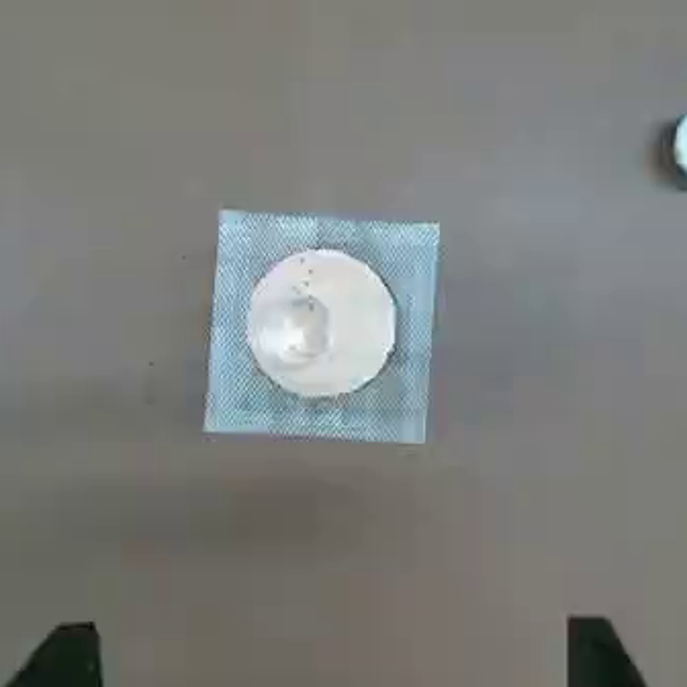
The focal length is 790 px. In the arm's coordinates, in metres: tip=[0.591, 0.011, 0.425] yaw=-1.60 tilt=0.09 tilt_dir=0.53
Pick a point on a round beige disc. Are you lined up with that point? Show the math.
Round beige disc: pixel (322, 322)
Spot straight below the gripper: (396, 419)
Error right in the picture ≈ -0.041 m
Error up in the picture ≈ 0.056 m
Picture right, in the arm's axes = (cos(yaw), sin(yaw)) = (cos(-1.60), sin(-1.60)) = (-0.029, -1.000)
Picture up, in the arm's axes = (-sin(yaw), cos(yaw)) = (1.000, -0.029)
Move = error right × picture right + error up × picture up = -0.041 × (-0.029, -1.000) + 0.056 × (1.000, -0.029) = (0.057, 0.039) m
Goal = tip + move = (0.591, 0.011) + (0.057, 0.039) = (0.648, 0.050) m
Length of the move = √(0.057² + 0.039²) = 0.069 m
Lined up (within 0.02 m)? 0.069 ≥ 0.02, so no
